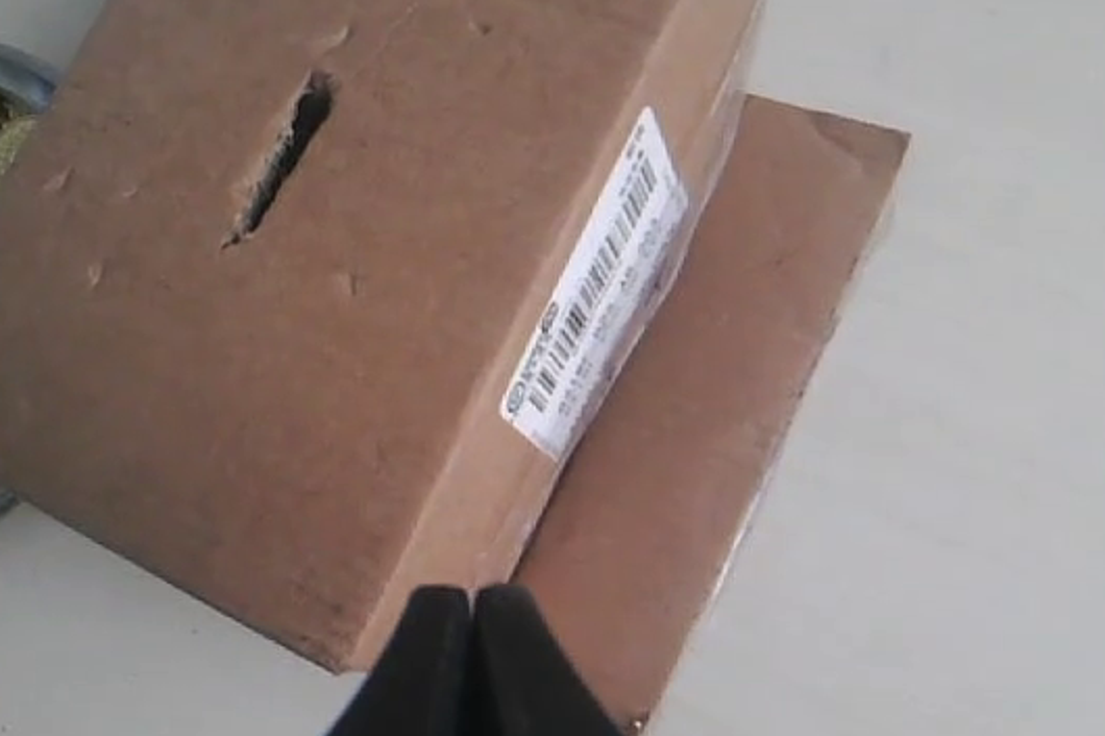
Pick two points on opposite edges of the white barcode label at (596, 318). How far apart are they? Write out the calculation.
Physical span ≈ 7.8 cm
Opposite edges: (535, 445), (673, 162)
Apparent span = sqrt((673 - 535)^2 + (445 - 162)^2) = 315 px
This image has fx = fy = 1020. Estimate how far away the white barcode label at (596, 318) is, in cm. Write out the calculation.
Depth = focal length * physical span / apparent span = 1020 * 7.8 / 315 = 25.3 cm
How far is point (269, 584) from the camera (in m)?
0.208
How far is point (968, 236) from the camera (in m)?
0.311
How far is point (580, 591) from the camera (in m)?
0.302
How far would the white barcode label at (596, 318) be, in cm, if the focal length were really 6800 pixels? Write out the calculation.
Depth = focal length * physical span / apparent span = 6800 * 7.8 / 315 = 168.4 cm
